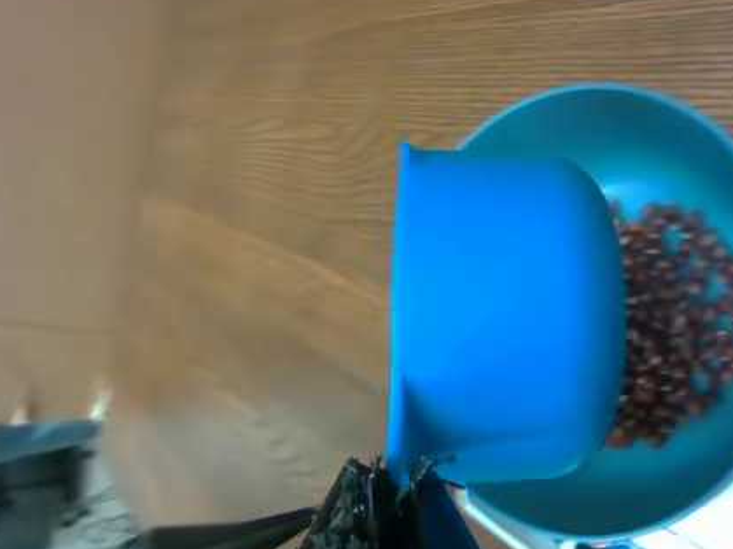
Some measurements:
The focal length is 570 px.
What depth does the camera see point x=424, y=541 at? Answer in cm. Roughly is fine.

Point x=424, y=541 is at a depth of 7 centimeters.

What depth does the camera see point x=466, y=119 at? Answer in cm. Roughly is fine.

Point x=466, y=119 is at a depth of 39 centimeters.

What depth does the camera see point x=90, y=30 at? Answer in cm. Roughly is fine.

Point x=90, y=30 is at a depth of 84 centimeters.

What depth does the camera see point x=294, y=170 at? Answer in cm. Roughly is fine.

Point x=294, y=170 is at a depth of 56 centimeters.

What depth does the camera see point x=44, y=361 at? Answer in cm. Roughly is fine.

Point x=44, y=361 is at a depth of 91 centimeters.

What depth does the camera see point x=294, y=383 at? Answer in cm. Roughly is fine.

Point x=294, y=383 is at a depth of 51 centimeters.

